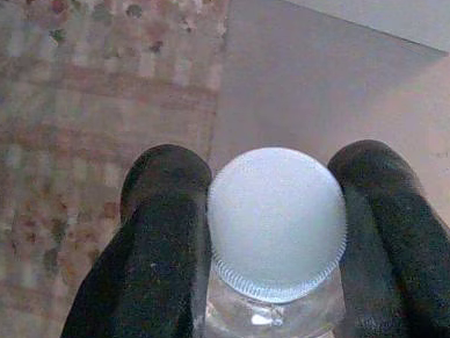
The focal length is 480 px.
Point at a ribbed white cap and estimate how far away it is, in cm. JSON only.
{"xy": [277, 224], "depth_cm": 8.5}
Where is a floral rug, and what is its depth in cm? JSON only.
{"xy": [62, 162], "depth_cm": 71.2}
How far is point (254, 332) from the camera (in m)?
0.107
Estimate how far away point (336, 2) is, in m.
0.571
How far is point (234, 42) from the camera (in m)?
0.673
